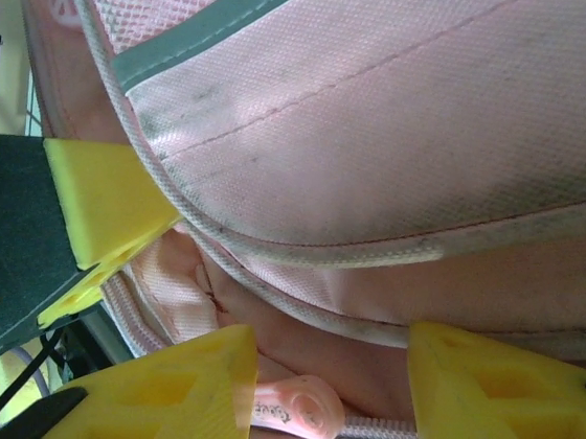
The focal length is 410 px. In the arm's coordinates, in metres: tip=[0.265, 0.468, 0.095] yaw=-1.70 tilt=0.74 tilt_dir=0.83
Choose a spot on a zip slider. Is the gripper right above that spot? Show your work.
Zip slider: pixel (301, 407)
Going straight down, the gripper lands at: (347, 334)
Error right in the picture ≈ -0.005 m
Error up in the picture ≈ -0.015 m
Picture right, in the arm's axes = (cos(yaw), sin(yaw)) = (cos(-1.70), sin(-1.70)) = (-0.129, -0.992)
Picture up, in the arm's axes = (-sin(yaw), cos(yaw)) = (0.992, -0.129)
Move = error right · picture right + error up · picture up = -0.005 · (-0.129, -0.992) + (-0.015) · (0.992, -0.129) = (-0.014, 0.007) m
New position = tip + move = (0.265, 0.468) + (-0.014, 0.007) = (0.251, 0.475) m
Distance to move = √((-0.014)² + 0.007²) = 0.016 m
Lined up (within 0.02 m)? 0.016 < 0.02, so yes
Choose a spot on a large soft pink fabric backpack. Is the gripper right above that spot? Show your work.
Large soft pink fabric backpack: pixel (397, 131)
Going straight down, the gripper lands at: (347, 334)
Error right in the picture ≈ 0.018 m
Error up in the picture ≈ 0.046 m
Picture right, in the arm's axes = (cos(yaw), sin(yaw)) = (cos(-1.70), sin(-1.70)) = (-0.129, -0.992)
Picture up, in the arm's axes = (-sin(yaw), cos(yaw)) = (0.992, -0.129)
Move = error right · picture right + error up · picture up = 0.018 · (-0.129, -0.992) + 0.046 · (0.992, -0.129) = (0.043, -0.024) m
New position = tip + move = (0.265, 0.468) + (0.043, -0.024) = (0.308, 0.444) m
Distance to move = √(0.043² + (-0.024)²) = 0.049 m
Lined up (within 0.02 m)? 0.049 ≥ 0.02, so no
